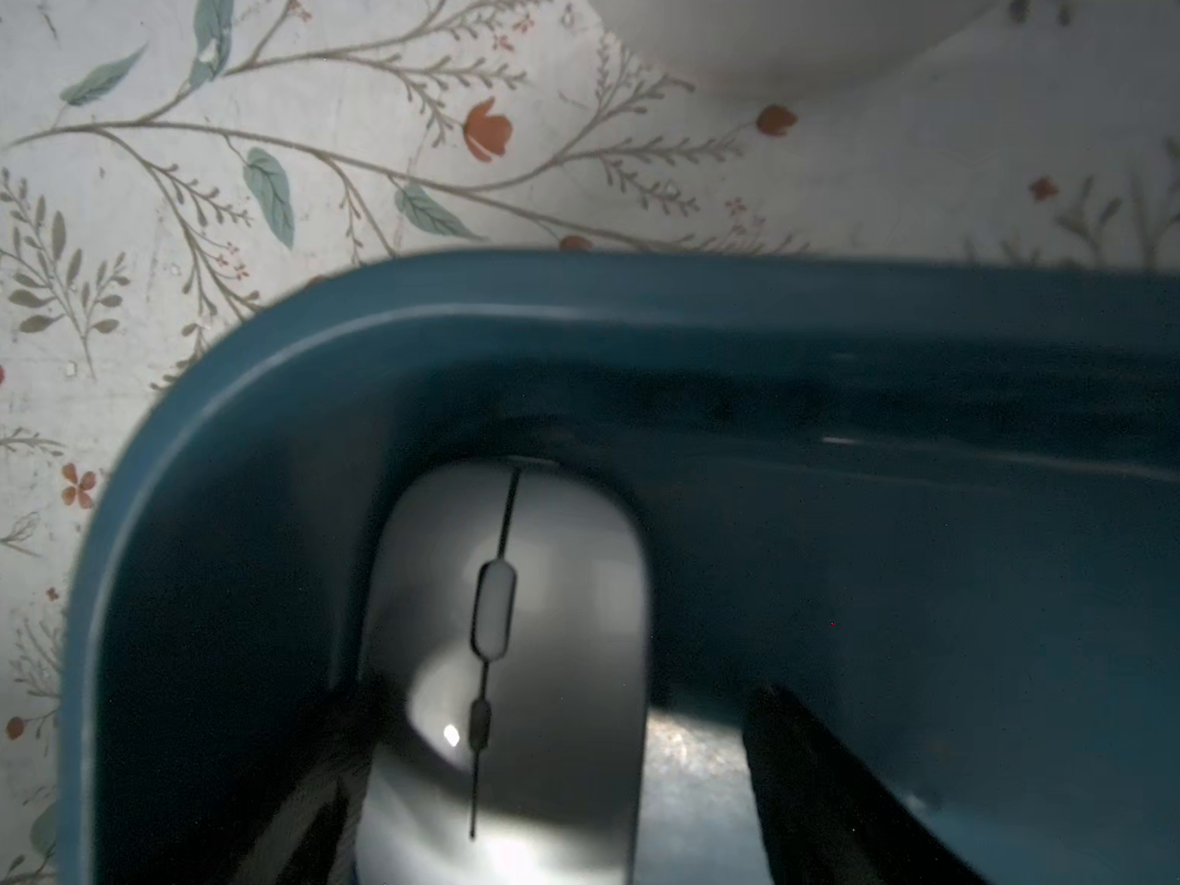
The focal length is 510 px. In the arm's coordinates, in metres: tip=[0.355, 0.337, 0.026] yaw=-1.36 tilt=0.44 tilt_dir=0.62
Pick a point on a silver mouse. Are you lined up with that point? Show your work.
Silver mouse: pixel (505, 646)
Spot straight below the gripper: (570, 713)
Offset right in the image ≈ -0.010 m
Offset up in the image ≈ 0.015 m
Image right, in the arm's axes = (cos(yaw), sin(yaw)) = (cos(-1.36), sin(-1.36)) = (0.209, -0.978)
Image up, in the arm's axes = (-sin(yaw), cos(yaw)) = (0.978, 0.209)
Move = offset right × image right + offset up × image up = -0.010 × (0.209, -0.978) + 0.015 × (0.978, 0.209) = (0.013, 0.013) m
Target = tip + move = (0.355, 0.337) + (0.013, 0.013) = (0.368, 0.350) m
Distance to move = √(0.013² + 0.013²) = 0.018 m
Lined up (within 0.02 m)? 0.018 < 0.02, so yes
